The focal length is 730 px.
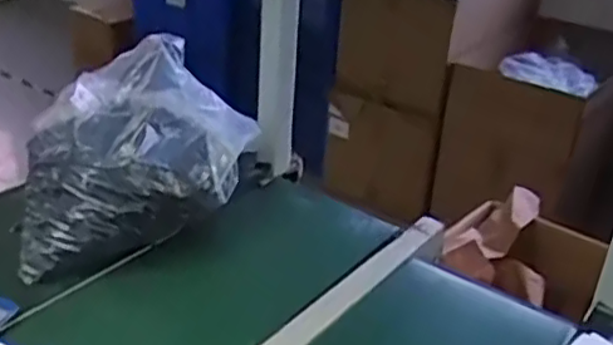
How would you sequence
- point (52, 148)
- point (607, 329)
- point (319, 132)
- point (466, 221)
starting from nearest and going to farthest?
1. point (607, 329)
2. point (52, 148)
3. point (466, 221)
4. point (319, 132)

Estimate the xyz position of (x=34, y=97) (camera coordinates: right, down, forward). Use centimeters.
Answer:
(-100.7, -27.9, 269.1)

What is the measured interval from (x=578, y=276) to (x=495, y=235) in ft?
0.720

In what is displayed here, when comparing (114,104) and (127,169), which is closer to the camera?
(127,169)

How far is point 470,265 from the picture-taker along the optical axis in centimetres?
135.9

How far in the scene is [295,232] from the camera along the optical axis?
3.861 ft

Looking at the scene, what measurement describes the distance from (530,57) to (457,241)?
741 millimetres

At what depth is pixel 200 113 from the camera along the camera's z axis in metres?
1.037

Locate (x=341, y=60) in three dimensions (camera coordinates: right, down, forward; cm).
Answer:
(10.0, -32.3, 211.0)

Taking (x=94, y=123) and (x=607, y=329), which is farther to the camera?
(x=94, y=123)

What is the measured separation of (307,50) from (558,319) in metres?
1.423

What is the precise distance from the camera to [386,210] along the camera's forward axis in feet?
7.342

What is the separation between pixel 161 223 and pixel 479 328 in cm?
43.3

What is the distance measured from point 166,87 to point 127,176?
180 mm

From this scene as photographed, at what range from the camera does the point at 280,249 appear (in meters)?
1.183

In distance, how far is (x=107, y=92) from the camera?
1.075 metres

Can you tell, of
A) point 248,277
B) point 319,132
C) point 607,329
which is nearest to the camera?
point 607,329

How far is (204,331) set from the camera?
1196 millimetres

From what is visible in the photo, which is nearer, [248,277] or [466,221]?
[248,277]

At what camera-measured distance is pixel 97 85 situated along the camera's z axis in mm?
1070

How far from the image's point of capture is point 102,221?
928 millimetres

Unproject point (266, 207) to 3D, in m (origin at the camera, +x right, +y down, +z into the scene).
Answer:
(-0.063, 0.056, 1.159)

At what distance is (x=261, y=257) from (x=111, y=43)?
5.017ft
